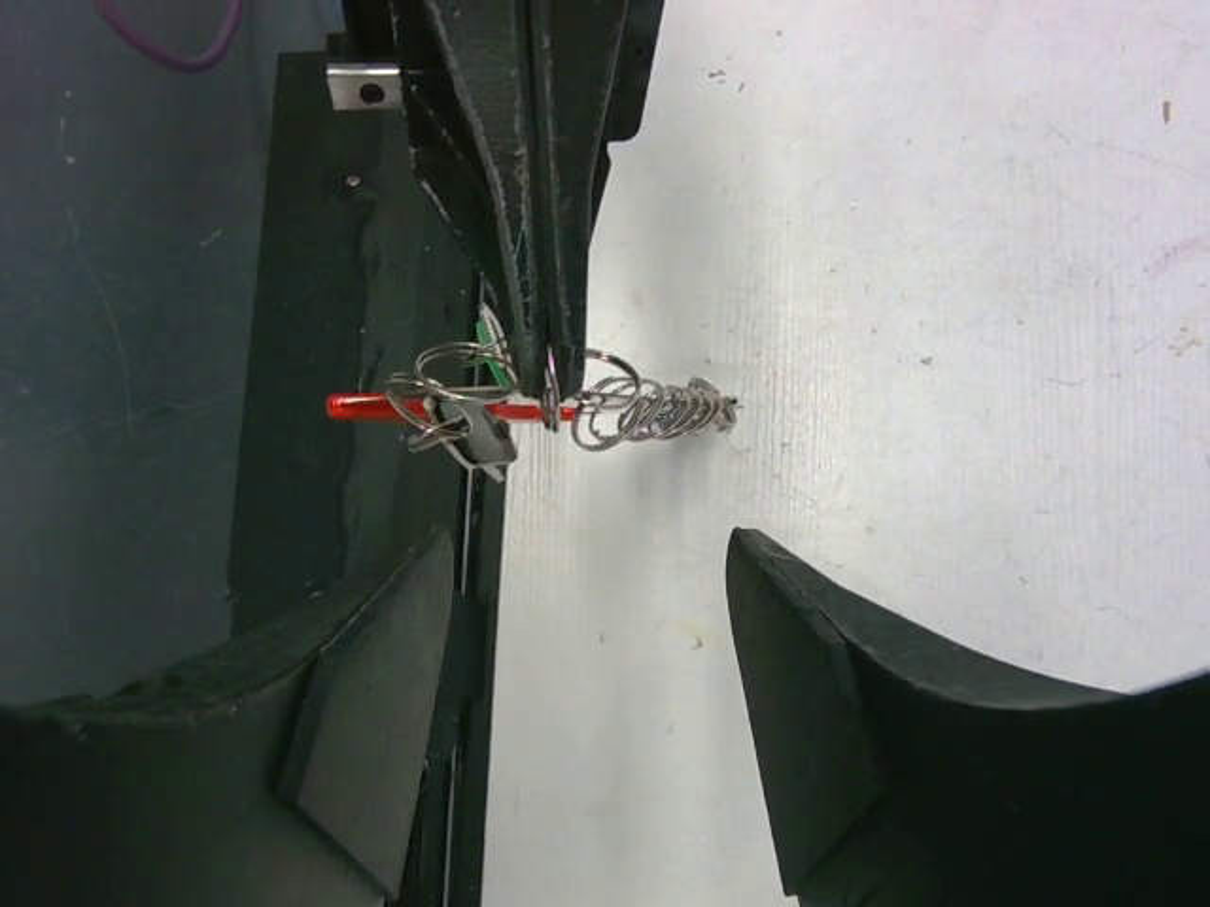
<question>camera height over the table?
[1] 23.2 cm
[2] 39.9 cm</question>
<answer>2</answer>
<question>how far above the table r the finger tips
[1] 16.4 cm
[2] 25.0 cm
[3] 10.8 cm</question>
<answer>2</answer>
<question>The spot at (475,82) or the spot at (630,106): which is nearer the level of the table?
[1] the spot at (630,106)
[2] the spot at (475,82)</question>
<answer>1</answer>
